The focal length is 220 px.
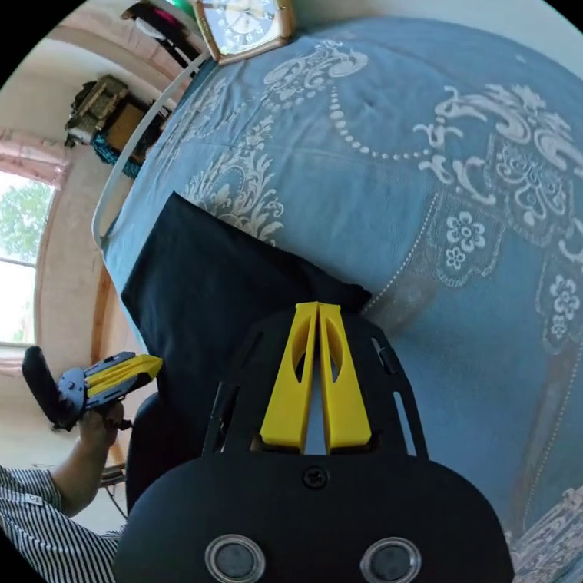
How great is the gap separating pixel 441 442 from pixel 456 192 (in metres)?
0.248

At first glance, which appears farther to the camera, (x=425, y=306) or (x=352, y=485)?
(x=425, y=306)

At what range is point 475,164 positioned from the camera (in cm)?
15.7

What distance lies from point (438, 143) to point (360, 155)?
0.096 meters

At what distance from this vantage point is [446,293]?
6.37 inches

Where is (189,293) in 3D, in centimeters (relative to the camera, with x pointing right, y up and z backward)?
(-15.6, 0.0, -31.3)

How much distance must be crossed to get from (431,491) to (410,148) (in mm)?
293

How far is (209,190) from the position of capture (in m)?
0.374

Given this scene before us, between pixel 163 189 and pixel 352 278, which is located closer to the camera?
pixel 352 278

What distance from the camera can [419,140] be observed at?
19.3cm

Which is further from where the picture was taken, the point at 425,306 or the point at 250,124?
the point at 250,124

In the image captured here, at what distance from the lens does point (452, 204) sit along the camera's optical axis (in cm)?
16.8

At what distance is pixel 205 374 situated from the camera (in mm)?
281

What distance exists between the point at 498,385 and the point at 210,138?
2.141ft

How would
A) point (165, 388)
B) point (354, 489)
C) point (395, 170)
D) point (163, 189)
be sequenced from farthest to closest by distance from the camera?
point (163, 189) → point (165, 388) → point (395, 170) → point (354, 489)

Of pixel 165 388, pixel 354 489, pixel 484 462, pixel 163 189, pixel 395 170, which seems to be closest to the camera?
pixel 354 489

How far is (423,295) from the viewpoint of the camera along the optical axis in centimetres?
17.3

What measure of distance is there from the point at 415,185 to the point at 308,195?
0.126 m

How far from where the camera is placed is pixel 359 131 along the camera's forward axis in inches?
9.23

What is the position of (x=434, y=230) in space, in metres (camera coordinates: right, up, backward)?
(0.135, 0.063, -0.175)

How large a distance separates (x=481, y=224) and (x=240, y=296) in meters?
0.277

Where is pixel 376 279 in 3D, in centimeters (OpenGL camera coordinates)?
(8.2, 1.3, -19.9)

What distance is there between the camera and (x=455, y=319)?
154 millimetres
